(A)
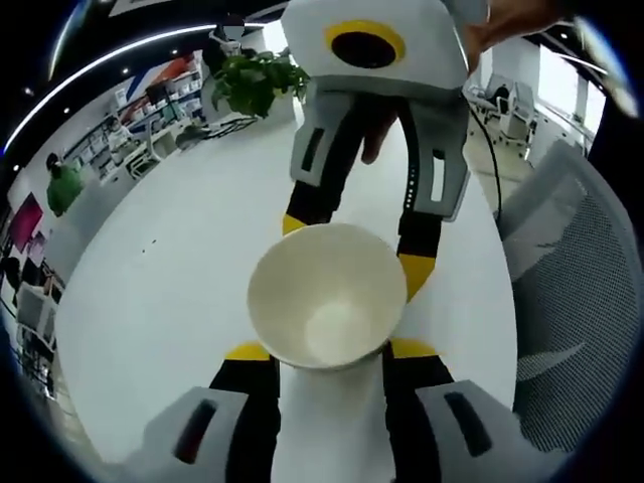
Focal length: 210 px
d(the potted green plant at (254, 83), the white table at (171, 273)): 558 millimetres
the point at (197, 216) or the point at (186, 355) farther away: The point at (197, 216)
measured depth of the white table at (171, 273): 271 millimetres
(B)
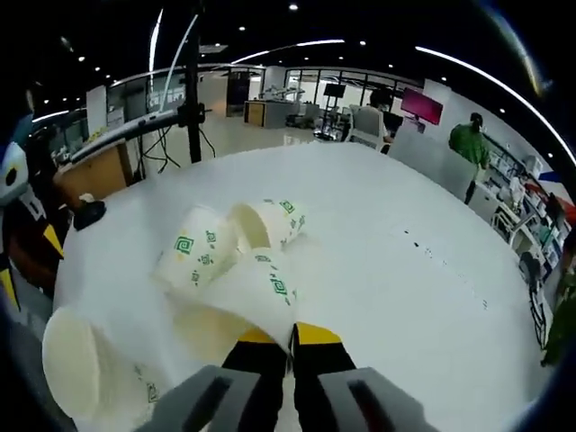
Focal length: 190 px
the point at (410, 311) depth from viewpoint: 188 millimetres
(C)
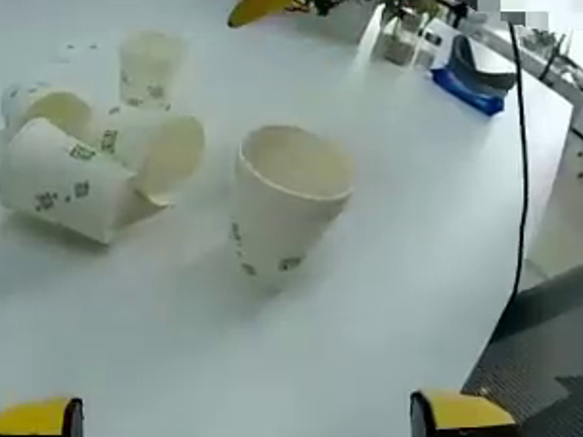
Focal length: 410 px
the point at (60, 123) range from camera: 272 millimetres
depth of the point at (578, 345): 317 millimetres
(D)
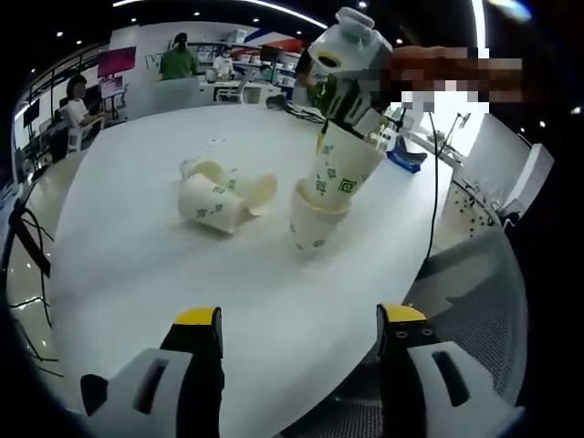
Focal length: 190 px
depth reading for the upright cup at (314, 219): 224 millimetres
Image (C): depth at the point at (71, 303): 225 millimetres
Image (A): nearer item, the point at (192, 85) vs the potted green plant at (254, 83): The potted green plant at (254, 83)
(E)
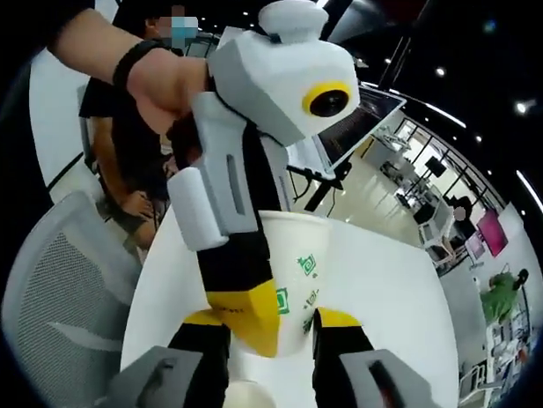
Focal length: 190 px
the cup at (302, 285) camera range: 88 millimetres
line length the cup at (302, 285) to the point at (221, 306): 43 millimetres
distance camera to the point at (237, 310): 73 millimetres
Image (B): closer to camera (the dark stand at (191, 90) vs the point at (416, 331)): The point at (416, 331)
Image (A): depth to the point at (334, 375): 165 millimetres
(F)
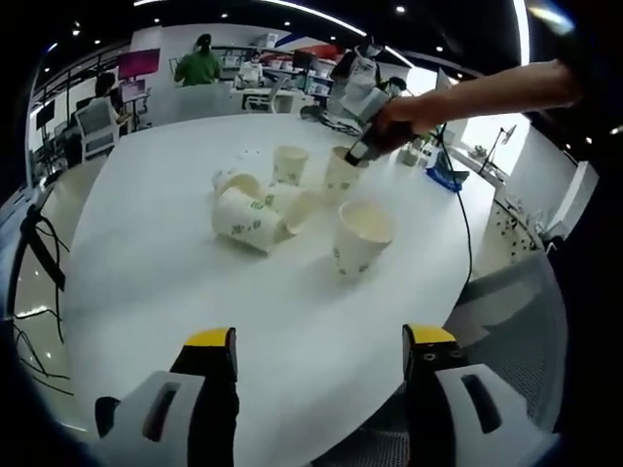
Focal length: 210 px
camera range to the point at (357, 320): 236 millimetres
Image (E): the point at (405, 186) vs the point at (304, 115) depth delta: 3717 millimetres
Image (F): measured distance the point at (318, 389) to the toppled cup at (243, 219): 217 millimetres
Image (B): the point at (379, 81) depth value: 3233 millimetres
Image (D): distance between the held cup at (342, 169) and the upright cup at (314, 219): 67 millimetres
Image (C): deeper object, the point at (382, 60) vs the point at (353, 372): The point at (382, 60)
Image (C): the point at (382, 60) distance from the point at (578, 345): 668 millimetres
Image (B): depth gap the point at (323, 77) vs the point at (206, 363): 3894 millimetres
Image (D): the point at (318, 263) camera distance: 275 millimetres
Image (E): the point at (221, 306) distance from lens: 76 millimetres
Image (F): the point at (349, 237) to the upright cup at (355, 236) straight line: 8 millimetres
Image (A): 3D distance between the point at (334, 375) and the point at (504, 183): 2298 millimetres
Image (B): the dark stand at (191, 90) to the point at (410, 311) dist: 677 millimetres
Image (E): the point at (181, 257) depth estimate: 296 millimetres
